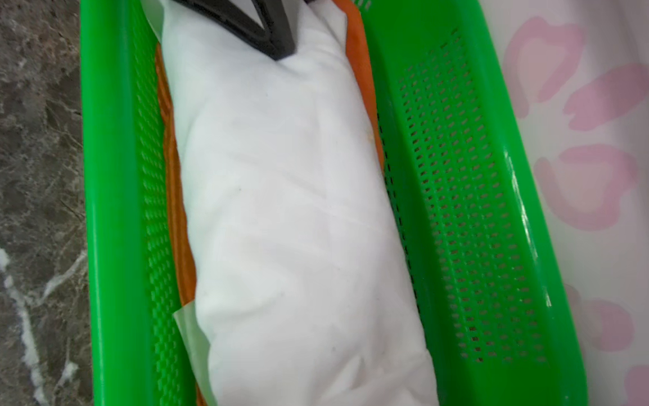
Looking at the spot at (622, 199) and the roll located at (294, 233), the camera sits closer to the roll located at (294, 233).
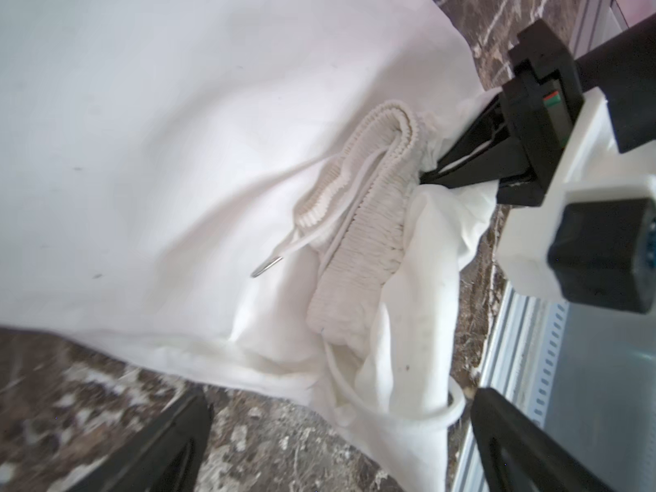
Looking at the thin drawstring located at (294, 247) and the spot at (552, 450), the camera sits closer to the spot at (552, 450).
